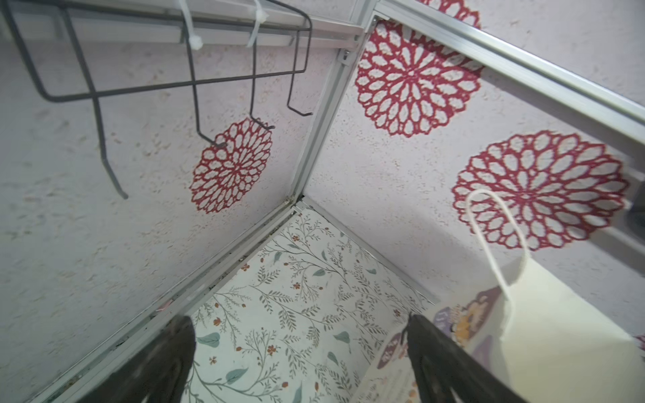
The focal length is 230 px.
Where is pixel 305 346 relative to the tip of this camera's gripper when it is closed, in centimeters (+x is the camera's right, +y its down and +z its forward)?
(0.3, 18.1, 28.5)

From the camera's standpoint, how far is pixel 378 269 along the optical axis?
0.538m

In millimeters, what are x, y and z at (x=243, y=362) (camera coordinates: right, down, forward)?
(-91, 229, 339)

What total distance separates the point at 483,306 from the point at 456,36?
35.5cm

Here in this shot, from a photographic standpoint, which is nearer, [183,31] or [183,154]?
[183,31]

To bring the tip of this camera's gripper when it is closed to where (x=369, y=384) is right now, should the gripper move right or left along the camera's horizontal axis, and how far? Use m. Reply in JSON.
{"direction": "right", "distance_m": 0.099}

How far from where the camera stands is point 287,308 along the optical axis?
413 mm

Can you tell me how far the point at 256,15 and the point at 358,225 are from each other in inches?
19.61

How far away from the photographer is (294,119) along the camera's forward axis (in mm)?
432

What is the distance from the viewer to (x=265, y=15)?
0.201 meters

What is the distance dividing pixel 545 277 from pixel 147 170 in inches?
17.74

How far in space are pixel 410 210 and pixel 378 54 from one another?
308mm

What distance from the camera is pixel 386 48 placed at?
41.3cm

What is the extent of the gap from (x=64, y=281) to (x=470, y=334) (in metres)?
0.431

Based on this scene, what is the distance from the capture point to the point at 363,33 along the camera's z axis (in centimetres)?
40.3

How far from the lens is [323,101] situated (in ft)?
1.574

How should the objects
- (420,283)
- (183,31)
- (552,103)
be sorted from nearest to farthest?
(183,31) < (552,103) < (420,283)

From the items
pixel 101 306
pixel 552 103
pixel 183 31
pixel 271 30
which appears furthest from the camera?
pixel 552 103

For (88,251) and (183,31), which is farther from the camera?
(88,251)

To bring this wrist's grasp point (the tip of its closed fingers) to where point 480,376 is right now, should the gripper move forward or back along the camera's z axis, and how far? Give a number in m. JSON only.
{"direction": "back", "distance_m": 0.034}

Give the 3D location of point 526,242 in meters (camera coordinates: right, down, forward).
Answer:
(0.411, 0.075, 0.416)

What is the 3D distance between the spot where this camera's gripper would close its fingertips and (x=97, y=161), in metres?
0.222

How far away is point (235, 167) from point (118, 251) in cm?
18.2

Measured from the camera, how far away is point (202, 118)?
259mm

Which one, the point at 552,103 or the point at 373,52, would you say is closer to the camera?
the point at 552,103

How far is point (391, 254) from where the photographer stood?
0.586 meters

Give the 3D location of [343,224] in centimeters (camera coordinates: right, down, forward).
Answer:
(10.8, 6.5, 62.6)
